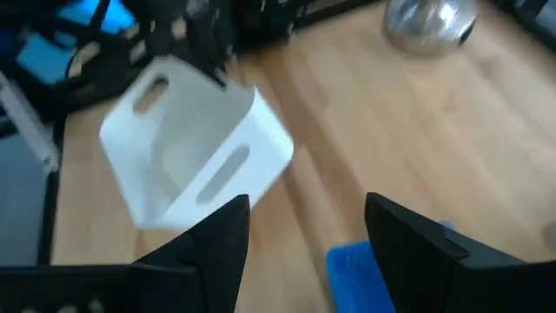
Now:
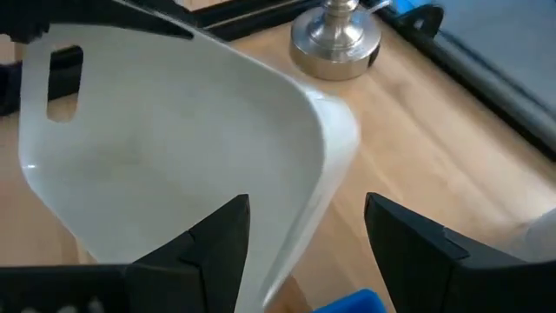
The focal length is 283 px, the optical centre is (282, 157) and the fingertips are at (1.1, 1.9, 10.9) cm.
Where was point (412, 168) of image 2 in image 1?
[496, 143]
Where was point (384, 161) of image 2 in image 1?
[467, 136]
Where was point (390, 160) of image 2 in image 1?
[474, 135]
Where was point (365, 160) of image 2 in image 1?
[448, 134]
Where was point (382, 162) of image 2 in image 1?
[465, 136]
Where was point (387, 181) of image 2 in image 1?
[469, 154]
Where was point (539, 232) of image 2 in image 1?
out of view
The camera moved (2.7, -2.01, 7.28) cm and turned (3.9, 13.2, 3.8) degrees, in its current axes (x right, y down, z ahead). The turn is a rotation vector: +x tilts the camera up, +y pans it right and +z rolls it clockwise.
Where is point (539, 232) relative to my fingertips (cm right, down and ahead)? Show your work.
In image 1: out of view, so can't triangulate
Depth by eye ≈ 24.6 cm
Right of the camera ≈ 22.7 cm
Down from the camera ≈ 6.6 cm
Offset = (right, down, depth) − fingertips = (22.7, 6.6, 24.6) − (1.1, 1.9, 10.9) = (21.6, 4.7, 13.7) cm
Would the fingertips close on that exact spot? no
